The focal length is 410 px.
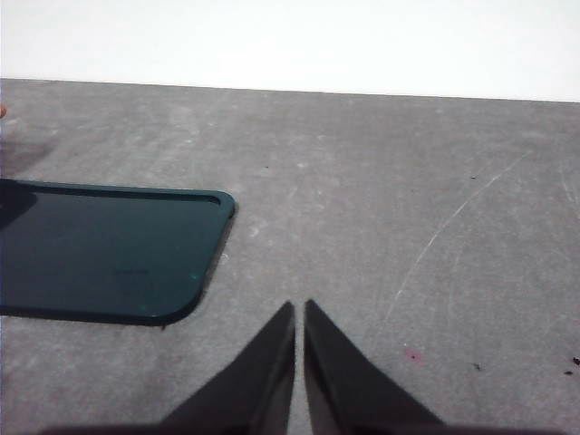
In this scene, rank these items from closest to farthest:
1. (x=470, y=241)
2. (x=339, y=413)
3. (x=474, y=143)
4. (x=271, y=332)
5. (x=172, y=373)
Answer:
(x=339, y=413) → (x=271, y=332) → (x=172, y=373) → (x=470, y=241) → (x=474, y=143)

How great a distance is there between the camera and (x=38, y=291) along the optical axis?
28.7cm

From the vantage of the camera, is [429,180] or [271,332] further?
[429,180]

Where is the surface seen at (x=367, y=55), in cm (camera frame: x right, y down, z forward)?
(10.9, -25.0, 63.7)

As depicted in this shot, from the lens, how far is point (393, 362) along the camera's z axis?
24.6 centimetres

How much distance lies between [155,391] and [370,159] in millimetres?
339

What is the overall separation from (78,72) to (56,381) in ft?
2.040

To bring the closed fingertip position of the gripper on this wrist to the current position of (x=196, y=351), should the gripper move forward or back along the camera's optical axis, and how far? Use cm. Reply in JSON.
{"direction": "forward", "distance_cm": 12.8}

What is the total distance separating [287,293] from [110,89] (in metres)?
0.562

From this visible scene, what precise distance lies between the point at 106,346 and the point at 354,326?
0.513 feet

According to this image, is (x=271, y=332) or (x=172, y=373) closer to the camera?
(x=271, y=332)

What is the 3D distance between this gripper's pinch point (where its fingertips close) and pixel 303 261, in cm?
20.0

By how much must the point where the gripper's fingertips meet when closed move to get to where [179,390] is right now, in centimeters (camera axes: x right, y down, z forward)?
(-6.7, 6.8, 10.6)

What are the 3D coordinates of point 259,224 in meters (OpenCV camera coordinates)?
(-0.034, 0.007, 0.365)

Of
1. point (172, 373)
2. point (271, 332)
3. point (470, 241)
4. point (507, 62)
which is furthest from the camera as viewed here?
point (507, 62)

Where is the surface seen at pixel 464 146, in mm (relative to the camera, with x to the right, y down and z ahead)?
(209, -87, 511)

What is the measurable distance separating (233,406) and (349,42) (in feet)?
2.101

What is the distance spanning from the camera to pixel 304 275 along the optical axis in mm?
310

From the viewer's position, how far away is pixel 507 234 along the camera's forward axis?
35.6 cm

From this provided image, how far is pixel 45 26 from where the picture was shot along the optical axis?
663 millimetres

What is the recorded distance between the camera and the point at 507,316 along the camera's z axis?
0.908ft

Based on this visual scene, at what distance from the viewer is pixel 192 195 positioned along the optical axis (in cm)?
39.2

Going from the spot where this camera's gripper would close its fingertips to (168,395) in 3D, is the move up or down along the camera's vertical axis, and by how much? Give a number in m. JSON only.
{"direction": "down", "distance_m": 0.069}

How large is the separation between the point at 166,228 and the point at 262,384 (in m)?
0.295

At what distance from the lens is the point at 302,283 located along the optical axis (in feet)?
0.991

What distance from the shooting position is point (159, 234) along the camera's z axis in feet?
1.134
